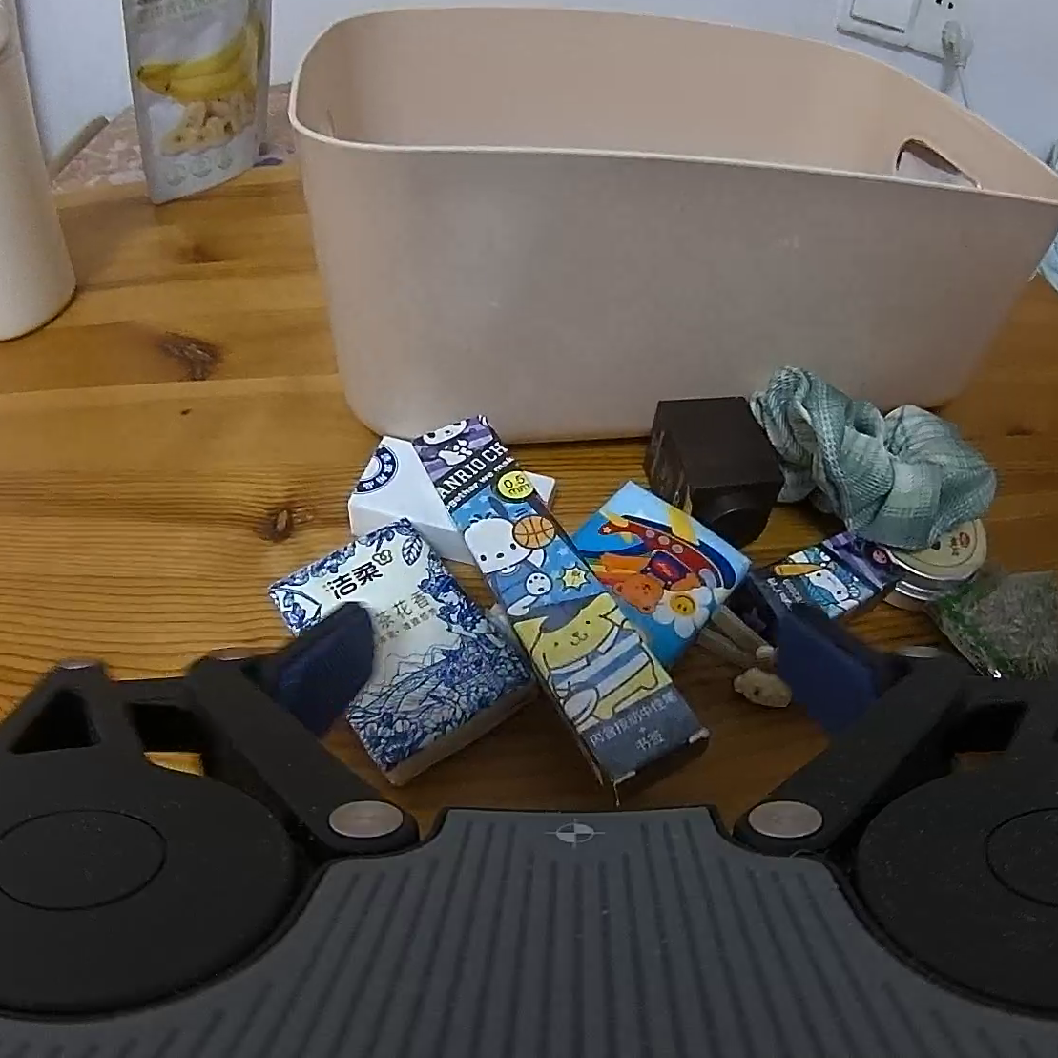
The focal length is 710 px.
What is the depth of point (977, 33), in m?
0.59
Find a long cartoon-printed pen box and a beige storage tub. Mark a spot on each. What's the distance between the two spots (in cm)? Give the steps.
Long cartoon-printed pen box: at (596, 668), depth ≈ 15.1 cm
Beige storage tub: at (570, 220), depth ≈ 17.8 cm
Difference in the image plane ≈ 10.7 cm
Depth difference = 17.8 - 15.1 = 2.7 cm
Distance = √(difference in the image plane² + depth difference²) = √(10.7² + 2.7²) = 11.0 cm
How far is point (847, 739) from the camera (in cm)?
7.4
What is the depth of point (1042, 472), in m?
0.28
